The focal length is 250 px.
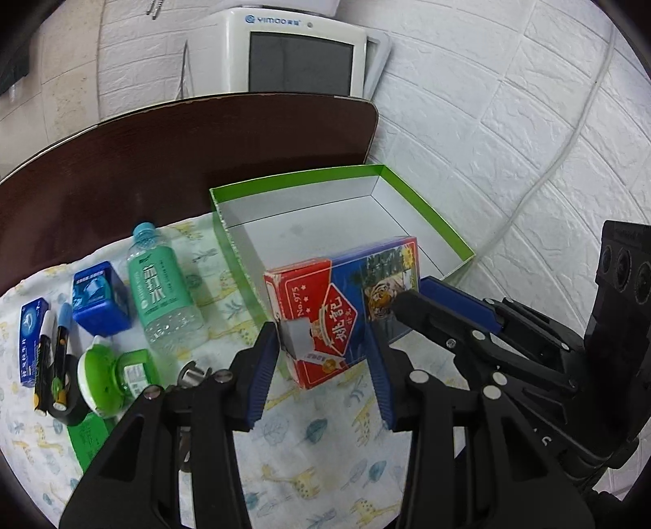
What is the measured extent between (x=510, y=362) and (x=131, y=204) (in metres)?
0.34

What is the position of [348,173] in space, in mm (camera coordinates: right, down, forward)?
(34, -137, 352)

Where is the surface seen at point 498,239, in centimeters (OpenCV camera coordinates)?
(22.2, -3.5, 26.5)

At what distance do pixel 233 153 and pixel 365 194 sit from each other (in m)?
0.24

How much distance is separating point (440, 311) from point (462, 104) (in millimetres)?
289

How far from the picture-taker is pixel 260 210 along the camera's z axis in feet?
1.03

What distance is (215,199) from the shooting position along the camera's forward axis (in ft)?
0.78

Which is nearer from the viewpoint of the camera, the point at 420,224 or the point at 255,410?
the point at 255,410

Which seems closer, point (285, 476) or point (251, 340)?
point (285, 476)

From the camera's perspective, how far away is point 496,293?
28.7cm

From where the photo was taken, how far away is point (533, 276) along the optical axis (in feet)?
0.77

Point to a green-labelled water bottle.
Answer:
[163,293]

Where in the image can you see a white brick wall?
(529, 122)

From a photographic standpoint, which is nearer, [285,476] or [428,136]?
[285,476]

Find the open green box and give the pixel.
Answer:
(427, 212)

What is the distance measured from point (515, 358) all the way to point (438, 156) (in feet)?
0.99

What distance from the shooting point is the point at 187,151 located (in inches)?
8.38

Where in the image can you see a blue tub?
(100,297)

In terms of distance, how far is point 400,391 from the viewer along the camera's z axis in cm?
7.0

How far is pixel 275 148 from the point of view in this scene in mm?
276

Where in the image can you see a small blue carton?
(33,338)

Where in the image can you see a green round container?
[102, 374]

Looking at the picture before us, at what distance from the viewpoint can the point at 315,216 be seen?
0.36 meters
